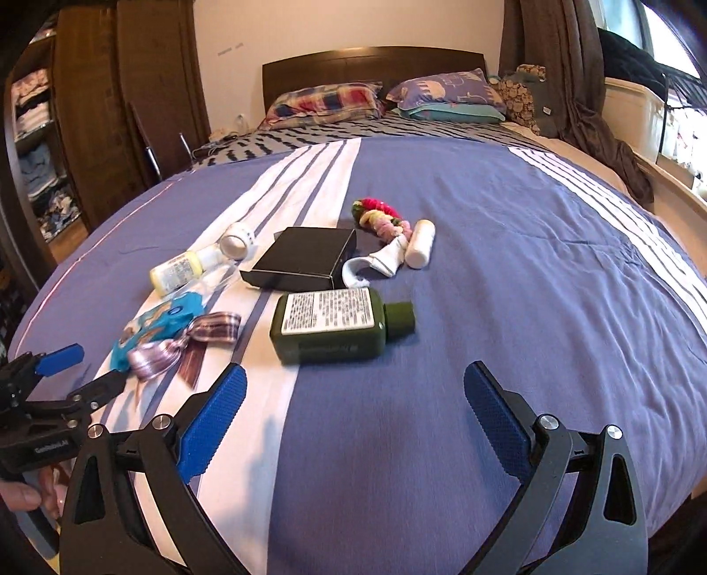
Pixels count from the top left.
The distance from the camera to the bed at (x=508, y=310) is 6.7 inches.
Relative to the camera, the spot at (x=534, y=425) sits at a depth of 2.4 inches.
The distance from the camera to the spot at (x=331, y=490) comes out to 4.0 inches.
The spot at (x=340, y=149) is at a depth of 25.2 inches.
